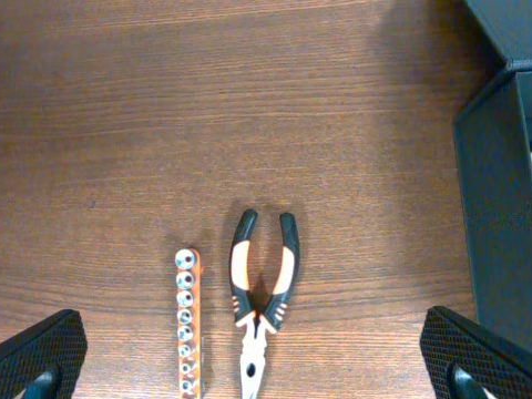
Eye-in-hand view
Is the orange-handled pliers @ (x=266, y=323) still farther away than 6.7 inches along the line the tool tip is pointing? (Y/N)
N

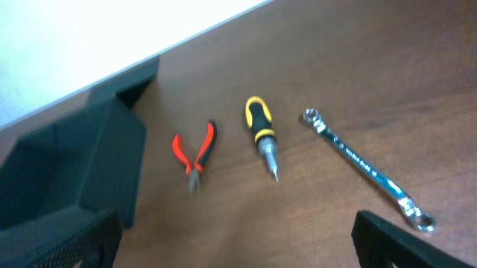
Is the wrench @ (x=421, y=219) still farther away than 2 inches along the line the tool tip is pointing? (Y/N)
Y

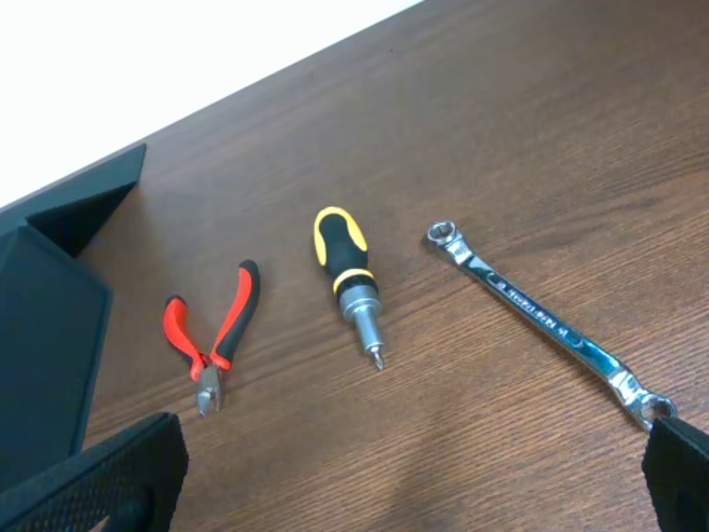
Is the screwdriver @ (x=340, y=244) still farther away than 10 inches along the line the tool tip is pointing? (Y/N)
N

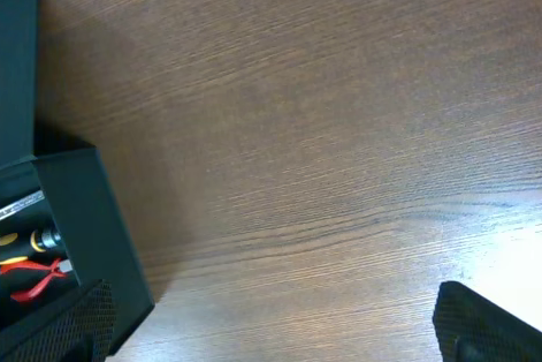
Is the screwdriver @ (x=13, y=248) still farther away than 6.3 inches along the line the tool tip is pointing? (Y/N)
Y

